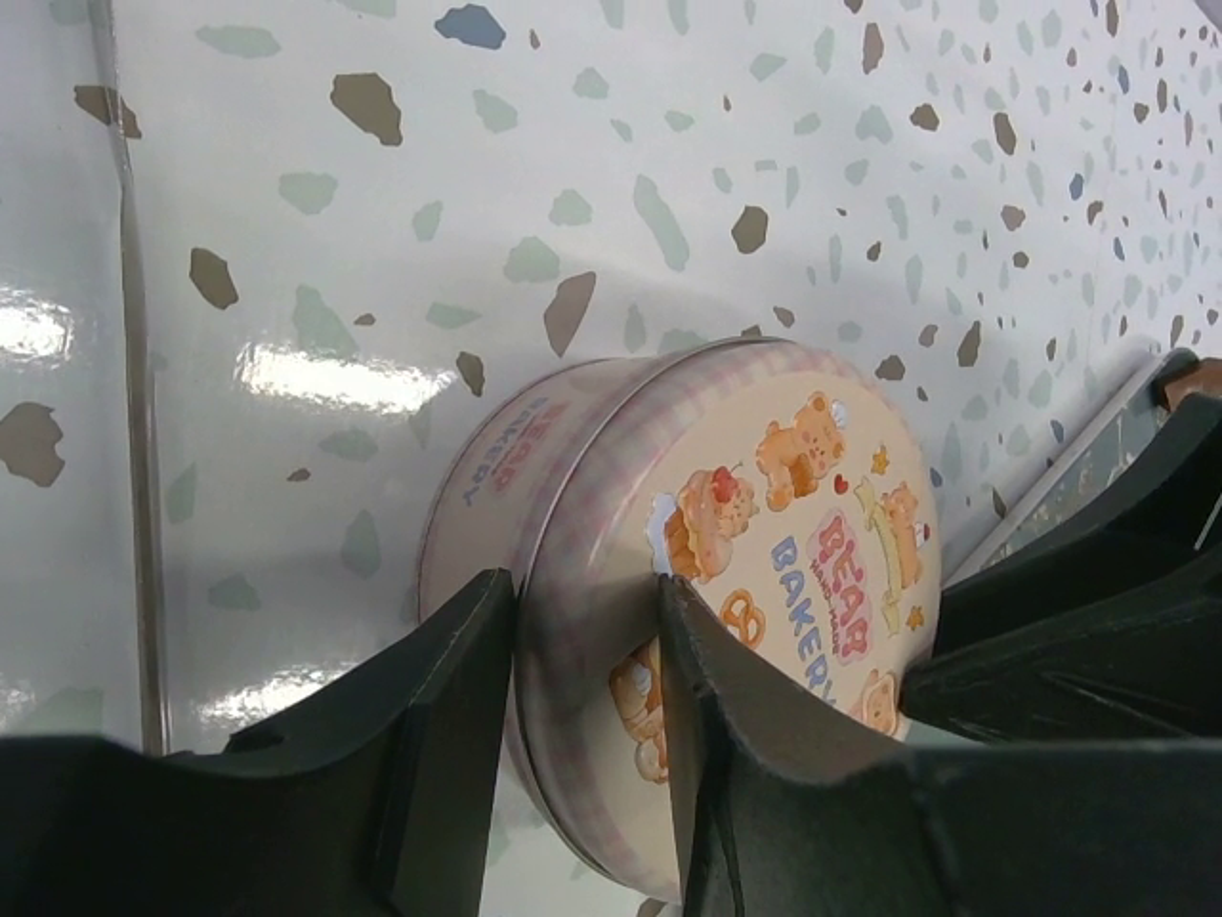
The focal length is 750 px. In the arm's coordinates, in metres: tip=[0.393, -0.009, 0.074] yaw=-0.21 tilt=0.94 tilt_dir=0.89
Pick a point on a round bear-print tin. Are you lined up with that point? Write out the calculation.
Round bear-print tin: pixel (749, 469)
Where the gripper would land, going straight down: (582, 587)
Error right in the picture ≈ 0.037 m
Error up in the picture ≈ 0.023 m
Picture right, in the arm's axes = (cos(yaw), sin(yaw)) = (cos(-0.21), sin(-0.21)) = (0.978, -0.208)
Picture up, in the arm's axes = (-sin(yaw), cos(yaw)) = (0.208, 0.978)
Move = error right · picture right + error up · picture up = 0.037 · (0.978, -0.208) + 0.023 · (0.208, 0.978) = (0.041, 0.015) m
Target = tip + move = (0.393, -0.009) + (0.041, 0.015) = (0.434, 0.006) m
Distance to move = √(0.041² + 0.015²) = 0.044 m
Lined up (within 0.02 m)? 0.044 ≥ 0.02, so no
